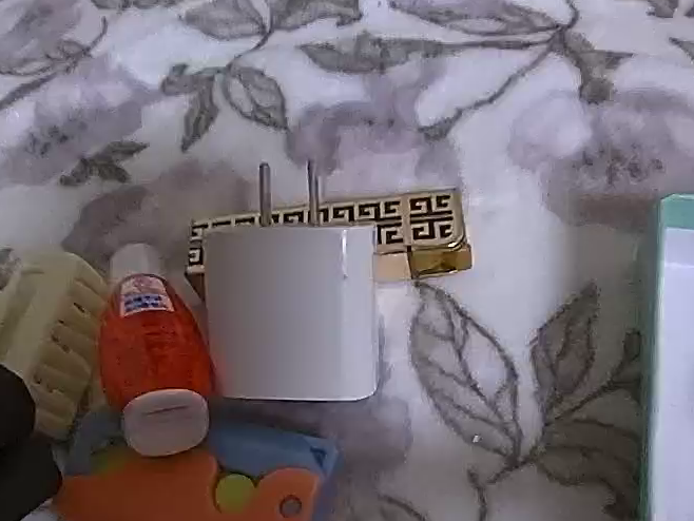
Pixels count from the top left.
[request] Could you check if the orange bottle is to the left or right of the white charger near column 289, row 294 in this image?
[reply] left
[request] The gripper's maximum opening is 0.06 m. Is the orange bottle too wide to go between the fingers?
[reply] no
